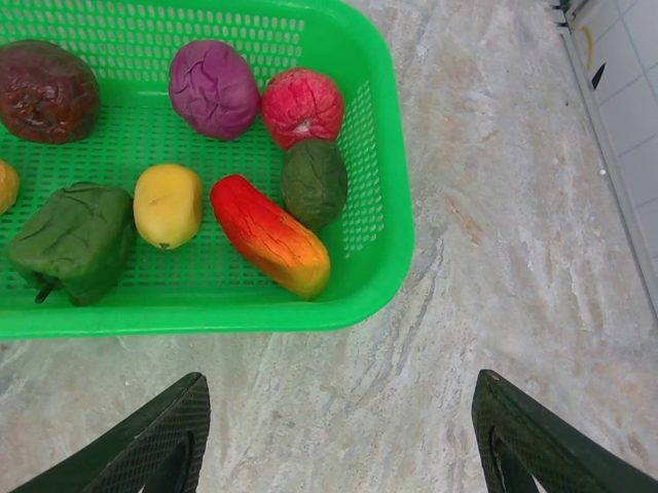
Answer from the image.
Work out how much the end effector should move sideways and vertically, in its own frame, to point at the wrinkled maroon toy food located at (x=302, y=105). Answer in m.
left: 0.030, up: 0.034

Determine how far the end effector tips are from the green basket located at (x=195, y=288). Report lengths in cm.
25.7

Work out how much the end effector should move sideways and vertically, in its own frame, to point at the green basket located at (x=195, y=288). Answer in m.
left: 0.116, down: 0.099

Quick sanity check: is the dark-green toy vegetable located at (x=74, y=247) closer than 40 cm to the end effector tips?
yes

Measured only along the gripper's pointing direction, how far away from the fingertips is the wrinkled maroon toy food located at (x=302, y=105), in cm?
26.9

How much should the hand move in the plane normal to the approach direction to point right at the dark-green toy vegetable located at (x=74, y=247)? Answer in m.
left: 0.173, down: 0.041

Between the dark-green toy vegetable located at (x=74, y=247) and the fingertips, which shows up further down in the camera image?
the fingertips

